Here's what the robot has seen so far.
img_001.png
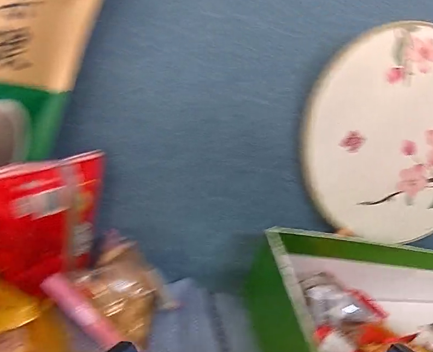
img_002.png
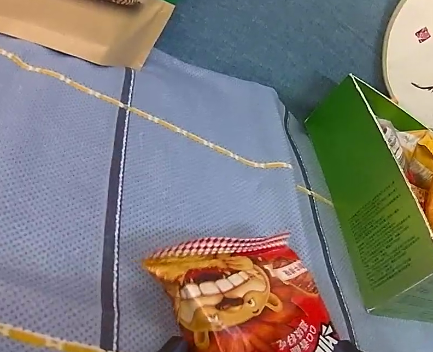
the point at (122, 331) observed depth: 14.6 centimetres
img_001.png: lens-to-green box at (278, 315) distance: 25.7 centimetres
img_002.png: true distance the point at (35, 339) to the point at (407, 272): 21.9 centimetres
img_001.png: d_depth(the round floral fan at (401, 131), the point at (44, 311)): 9.6 centimetres
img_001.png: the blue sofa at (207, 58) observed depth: 27.9 centimetres
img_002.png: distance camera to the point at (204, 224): 21.7 centimetres
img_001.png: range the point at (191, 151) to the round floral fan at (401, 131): 16.9 centimetres
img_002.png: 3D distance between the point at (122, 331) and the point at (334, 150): 25.2 centimetres
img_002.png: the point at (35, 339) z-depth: 12.2 centimetres
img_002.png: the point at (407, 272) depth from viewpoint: 23.7 centimetres
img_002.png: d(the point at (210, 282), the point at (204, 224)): 6.4 centimetres
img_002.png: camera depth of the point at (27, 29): 22.4 centimetres
